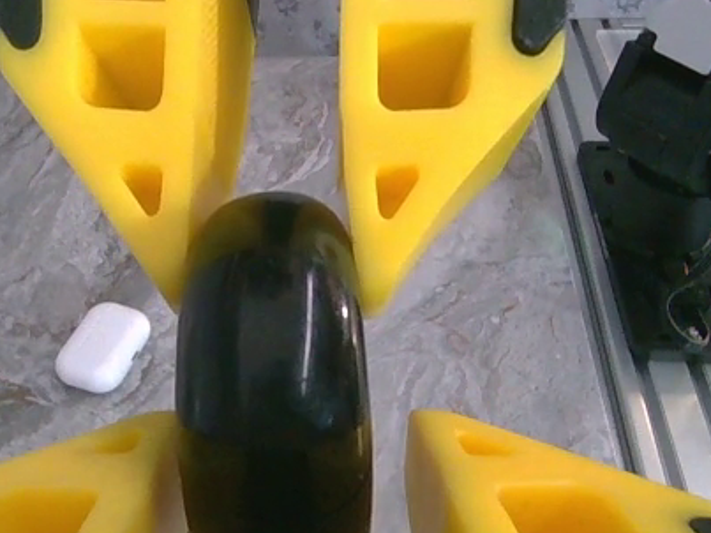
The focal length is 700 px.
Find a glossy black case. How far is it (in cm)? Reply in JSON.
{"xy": [276, 297], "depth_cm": 6.7}
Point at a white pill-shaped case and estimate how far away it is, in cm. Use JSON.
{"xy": [104, 350], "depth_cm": 42.3}
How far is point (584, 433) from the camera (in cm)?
37.7
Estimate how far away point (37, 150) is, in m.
0.61
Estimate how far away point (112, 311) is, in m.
0.45
